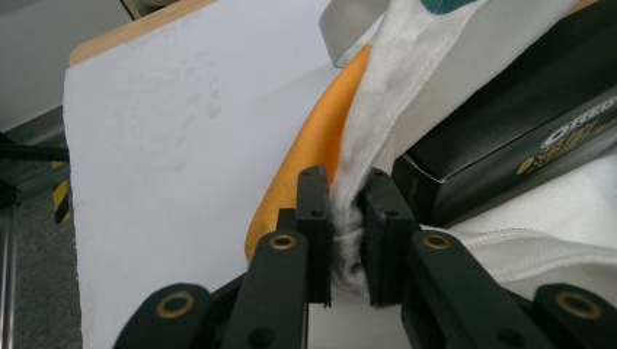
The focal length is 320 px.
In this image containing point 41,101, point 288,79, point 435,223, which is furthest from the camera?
point 41,101

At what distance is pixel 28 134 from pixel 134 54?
129.8 cm

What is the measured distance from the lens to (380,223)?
7.7cm

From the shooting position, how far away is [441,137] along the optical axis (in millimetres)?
135

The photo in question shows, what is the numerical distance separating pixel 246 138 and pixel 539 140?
0.575 feet

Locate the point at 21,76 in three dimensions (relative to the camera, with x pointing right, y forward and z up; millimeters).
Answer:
(-1025, 1121, 350)

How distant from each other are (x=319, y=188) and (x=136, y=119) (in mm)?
236

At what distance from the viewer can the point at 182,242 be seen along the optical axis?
19.2 cm

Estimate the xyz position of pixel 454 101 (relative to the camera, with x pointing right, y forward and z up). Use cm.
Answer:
(6.2, 13.2, 3.1)

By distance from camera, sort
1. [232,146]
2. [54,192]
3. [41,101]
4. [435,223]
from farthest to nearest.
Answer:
[41,101], [54,192], [232,146], [435,223]

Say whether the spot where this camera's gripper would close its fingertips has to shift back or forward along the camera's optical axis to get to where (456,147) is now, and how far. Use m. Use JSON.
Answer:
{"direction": "forward", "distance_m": 0.020}

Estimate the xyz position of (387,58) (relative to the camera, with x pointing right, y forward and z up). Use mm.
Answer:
(26, 102, 38)

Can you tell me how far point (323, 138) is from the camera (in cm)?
13.0

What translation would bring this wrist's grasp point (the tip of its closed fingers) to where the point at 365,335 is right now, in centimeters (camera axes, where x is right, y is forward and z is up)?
(1.6, 3.1, -6.7)

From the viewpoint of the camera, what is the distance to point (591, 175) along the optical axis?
0.165 metres

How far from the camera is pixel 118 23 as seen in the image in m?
1.168

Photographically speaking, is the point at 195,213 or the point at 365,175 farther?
the point at 195,213

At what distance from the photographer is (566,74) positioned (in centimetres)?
14.4

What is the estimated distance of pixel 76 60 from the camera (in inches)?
14.98

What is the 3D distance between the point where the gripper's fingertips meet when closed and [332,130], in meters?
0.031

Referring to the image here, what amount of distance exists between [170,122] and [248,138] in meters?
0.074

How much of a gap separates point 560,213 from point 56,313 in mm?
1108

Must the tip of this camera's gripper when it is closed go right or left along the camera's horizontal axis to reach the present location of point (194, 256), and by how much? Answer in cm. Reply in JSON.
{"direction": "left", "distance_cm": 7.7}

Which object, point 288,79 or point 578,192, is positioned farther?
point 288,79

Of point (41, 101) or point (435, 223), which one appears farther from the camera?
point (41, 101)

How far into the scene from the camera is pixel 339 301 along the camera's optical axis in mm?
154

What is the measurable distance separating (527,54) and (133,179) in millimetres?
255
